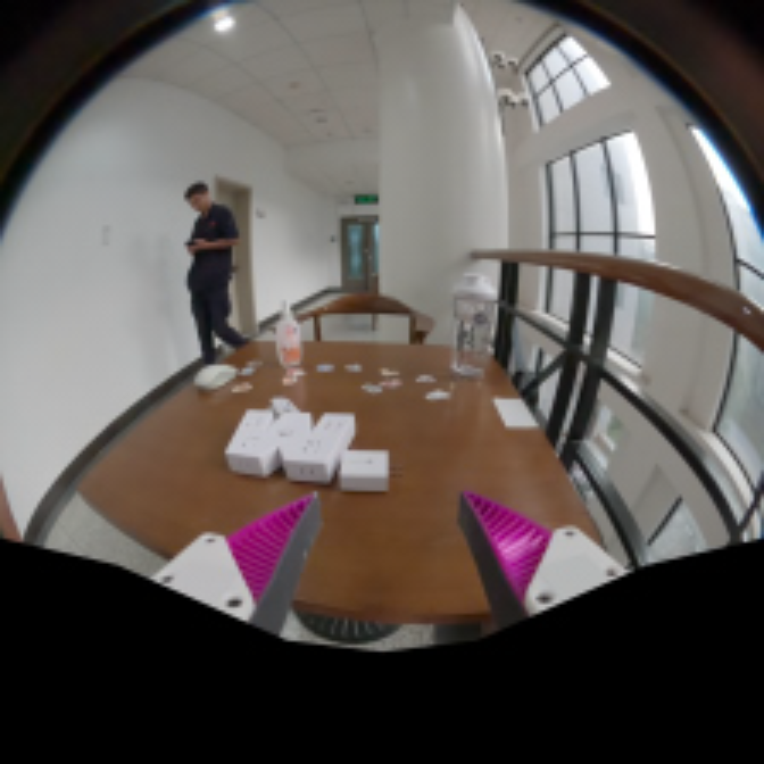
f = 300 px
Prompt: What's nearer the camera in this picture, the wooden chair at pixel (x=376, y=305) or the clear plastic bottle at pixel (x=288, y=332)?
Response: clear plastic bottle

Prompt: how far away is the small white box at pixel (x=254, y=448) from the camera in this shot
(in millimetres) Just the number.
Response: 324

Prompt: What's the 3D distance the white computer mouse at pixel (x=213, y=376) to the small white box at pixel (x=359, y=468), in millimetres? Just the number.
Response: 400

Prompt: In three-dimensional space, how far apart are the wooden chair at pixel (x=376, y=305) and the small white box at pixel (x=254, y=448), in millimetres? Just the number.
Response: 1088

